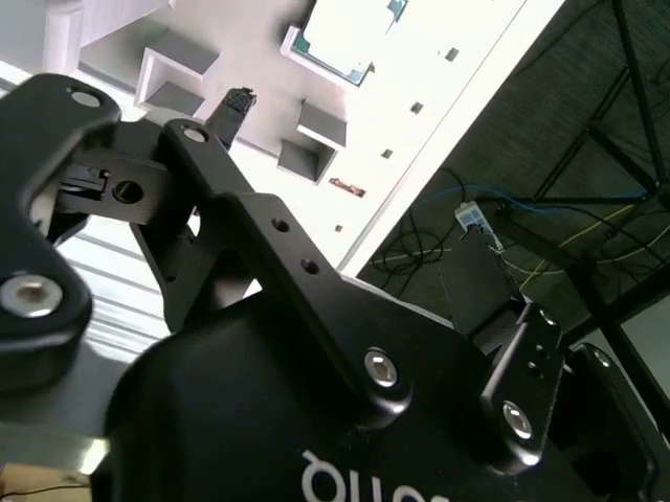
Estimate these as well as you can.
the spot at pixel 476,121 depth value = 1114 millimetres
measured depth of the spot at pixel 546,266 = 1412 millimetres
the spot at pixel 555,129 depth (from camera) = 1121 millimetres
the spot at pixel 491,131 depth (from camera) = 1130 millimetres
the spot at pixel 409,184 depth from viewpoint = 324 millimetres
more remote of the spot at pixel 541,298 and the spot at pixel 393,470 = The spot at pixel 541,298
